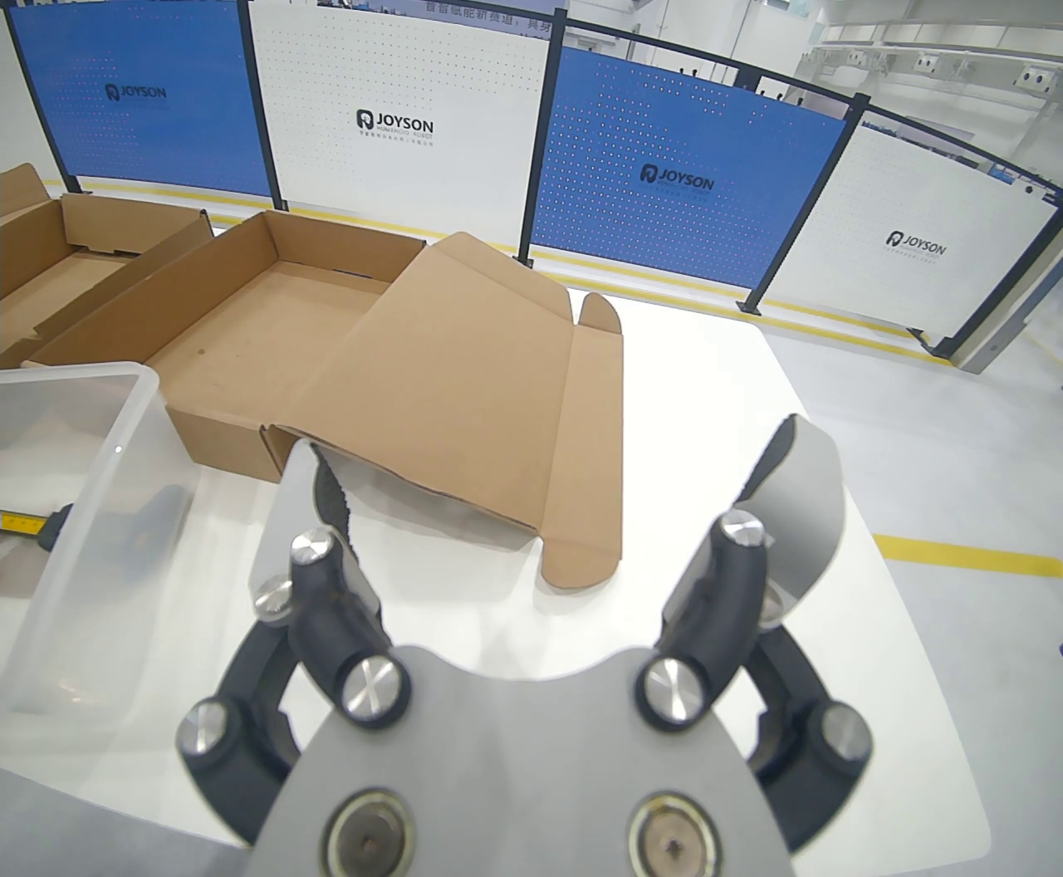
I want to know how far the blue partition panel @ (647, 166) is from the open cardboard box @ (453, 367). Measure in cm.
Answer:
220.8
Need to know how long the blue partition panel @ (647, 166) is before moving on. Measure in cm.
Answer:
138.5
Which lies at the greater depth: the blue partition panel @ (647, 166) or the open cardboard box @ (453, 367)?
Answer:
blue partition panel
